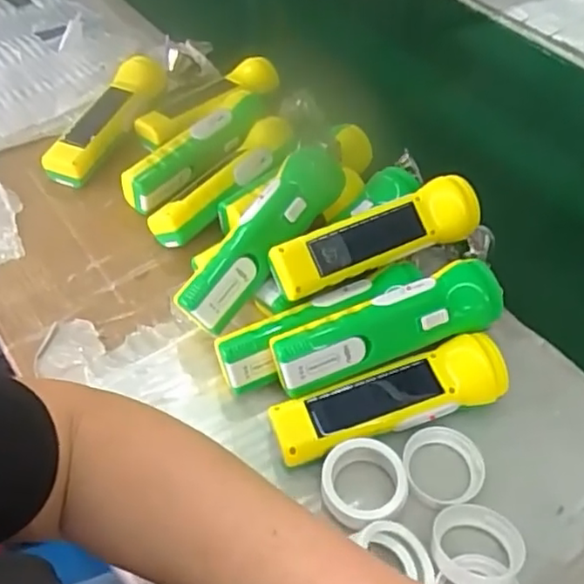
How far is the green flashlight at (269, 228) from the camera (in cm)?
47.5
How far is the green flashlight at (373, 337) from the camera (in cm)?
43.1
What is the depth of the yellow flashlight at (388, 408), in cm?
42.4
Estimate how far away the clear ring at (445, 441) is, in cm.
40.9
